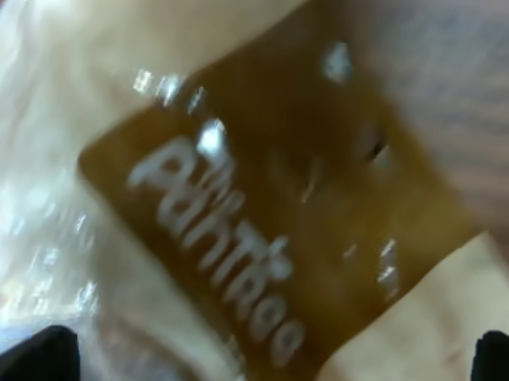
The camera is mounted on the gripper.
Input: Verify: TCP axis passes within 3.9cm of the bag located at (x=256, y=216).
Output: Yep
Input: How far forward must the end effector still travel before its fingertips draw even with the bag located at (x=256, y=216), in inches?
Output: The bag located at (x=256, y=216): 1.1in.
